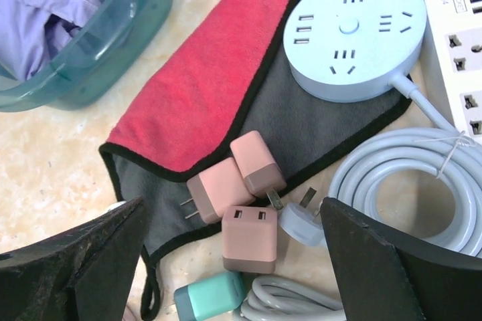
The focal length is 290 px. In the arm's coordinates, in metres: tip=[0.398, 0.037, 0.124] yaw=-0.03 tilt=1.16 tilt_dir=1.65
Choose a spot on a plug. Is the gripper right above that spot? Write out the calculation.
Plug: pixel (249, 227)
Spot straight below the gripper: (261, 215)
Gap right in the picture ≈ -0.010 m
Gap up in the picture ≈ -0.008 m
Picture right, in the arm's axes = (cos(yaw), sin(yaw)) = (cos(-0.03), sin(-0.03)) = (1.000, -0.030)
Picture up, in the arm's axes = (-sin(yaw), cos(yaw)) = (0.030, 1.000)
Move = gap right · picture right + gap up · picture up = -0.010 · (1.000, -0.030) + (-0.008) · (0.030, 1.000) = (-0.010, -0.008) m
New position = tip + move = (0.398, 0.037) + (-0.010, -0.008) = (0.388, 0.029) m
Length of the move = √((-0.010)² + (-0.008)²) = 0.013 m
Lined up (within 0.02 m)? 0.013 < 0.02, so yes
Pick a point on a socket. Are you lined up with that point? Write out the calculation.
Socket: pixel (474, 43)
Spot straight below the gripper: (261, 215)
Gap right in the picture ≈ 0.162 m
Gap up in the picture ≈ 0.123 m
Picture right, in the arm's axes = (cos(yaw), sin(yaw)) = (cos(-0.03), sin(-0.03)) = (1.000, -0.030)
Picture up, in the arm's axes = (-sin(yaw), cos(yaw)) = (0.030, 1.000)
Move = gap right · picture right + gap up · picture up = 0.162 · (1.000, -0.030) + 0.123 · (0.030, 1.000) = (0.166, 0.118) m
New position = tip + move = (0.398, 0.037) + (0.166, 0.118) = (0.564, 0.155) m
Length of the move = √(0.166² + 0.118²) = 0.204 m
Lined up (within 0.02 m)? 0.204 ≥ 0.02, so no
